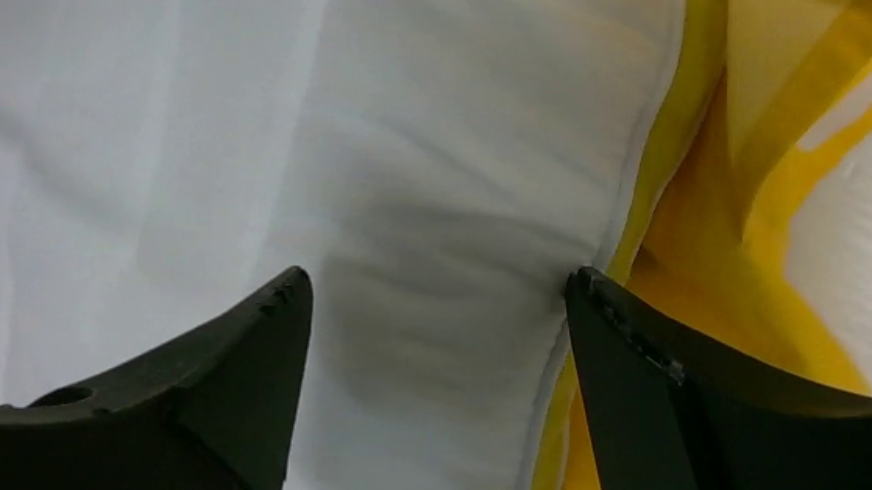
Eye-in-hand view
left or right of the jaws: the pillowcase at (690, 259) right
